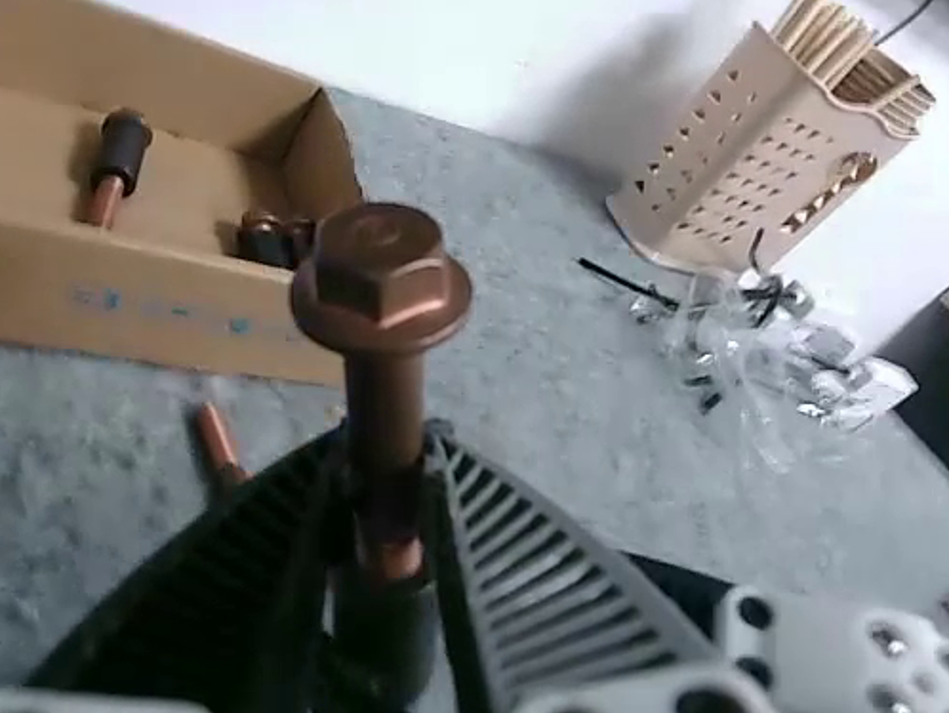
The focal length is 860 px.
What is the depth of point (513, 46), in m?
0.565
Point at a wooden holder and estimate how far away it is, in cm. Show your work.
Pixel: (780, 126)
Edge pixels: (641, 254), (874, 46)
Size in pixels = sqrt((874 - 641)^2 + (254 - 46)^2) = 312 px
Actual size: about 20.7 cm
Distance = focal length * actual size / size in pixels = 860 * 20.7 / 312 = 57.1 cm
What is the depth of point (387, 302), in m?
0.094
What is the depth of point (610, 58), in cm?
60.5
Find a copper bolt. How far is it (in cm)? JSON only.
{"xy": [378, 298], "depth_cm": 9.3}
